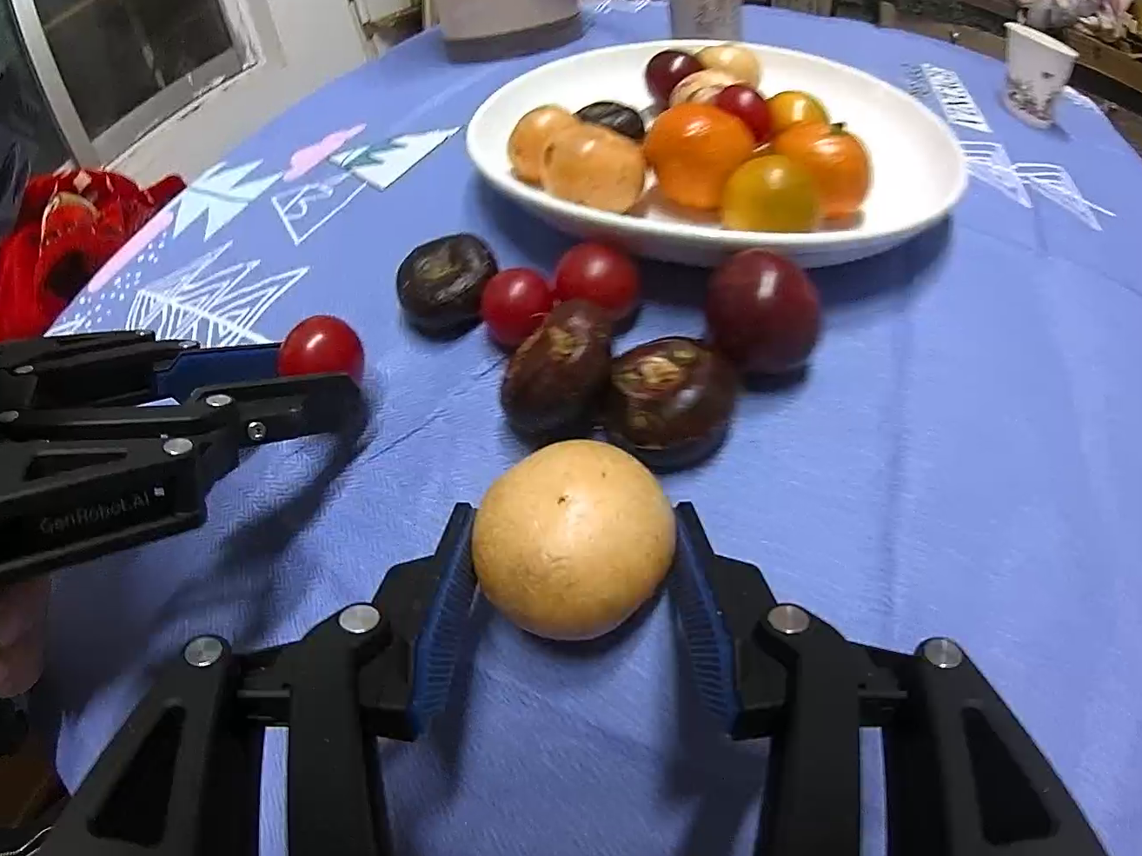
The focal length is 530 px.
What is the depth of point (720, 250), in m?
0.17
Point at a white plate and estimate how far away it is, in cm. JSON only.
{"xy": [919, 164], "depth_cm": 21.6}
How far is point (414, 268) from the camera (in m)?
0.20
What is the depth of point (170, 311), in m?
0.26
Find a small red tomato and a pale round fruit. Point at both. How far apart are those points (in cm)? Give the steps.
Small red tomato: at (321, 345), depth ~ 15.5 cm
Pale round fruit: at (577, 526), depth ~ 10.0 cm
Difference in the image plane ~ 8.9 cm
Depth difference = 15.5 - 10.0 = 5.5 cm
Distance = sqrt(difference in the image plane**2 + depth difference**2) = sqrt(8.9**2 + 5.5**2) = 10.5 cm
